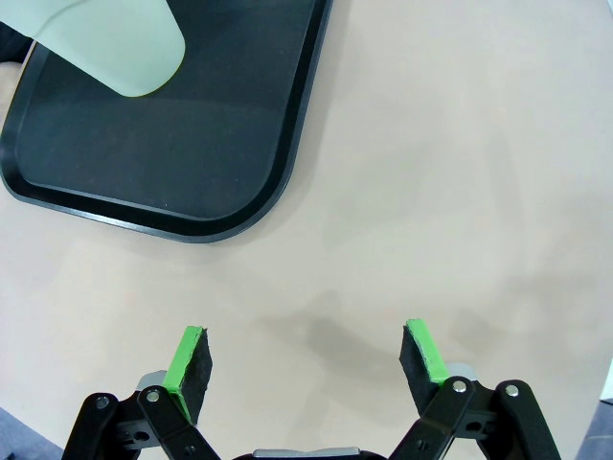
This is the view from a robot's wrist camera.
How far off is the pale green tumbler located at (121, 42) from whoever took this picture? Around 0.150 m
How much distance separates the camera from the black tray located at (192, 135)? Around 0.213 m
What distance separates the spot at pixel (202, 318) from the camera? Around 0.208 m
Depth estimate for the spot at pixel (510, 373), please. Around 0.200 m
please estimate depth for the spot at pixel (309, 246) Around 0.208 m
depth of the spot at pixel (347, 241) Around 0.208 m
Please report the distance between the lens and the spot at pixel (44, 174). Around 0.217 m
